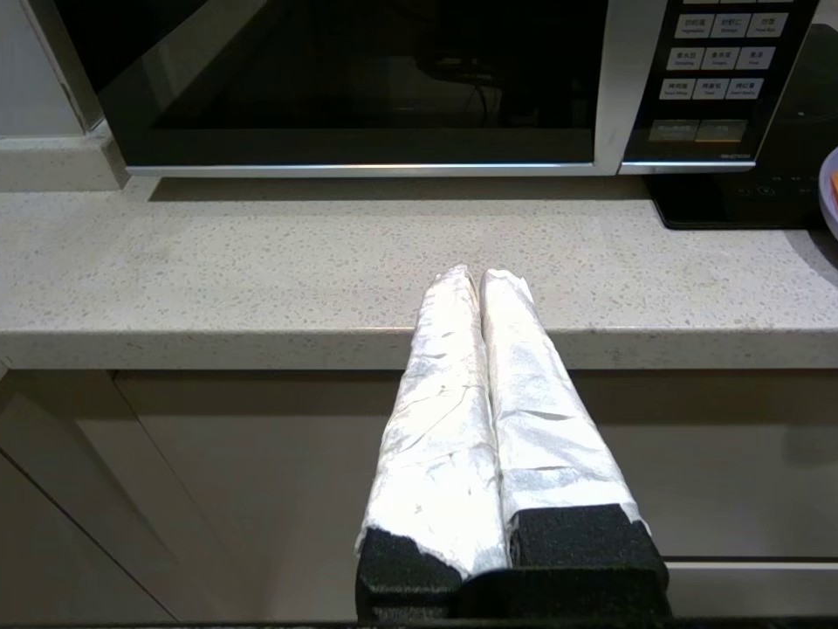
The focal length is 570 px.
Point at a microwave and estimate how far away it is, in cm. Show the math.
Pixel: (256, 88)
Endpoints: (93, 88), (783, 88)
Apparent size = 783 - 93 = 690 px
Physical size ≈ 49.3 cm
Depth = focal length · physical size / apparent size = 570 · 49.3 / 690 = 40.7 cm
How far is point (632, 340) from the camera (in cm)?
36.4
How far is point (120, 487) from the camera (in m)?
0.570
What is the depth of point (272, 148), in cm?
44.5
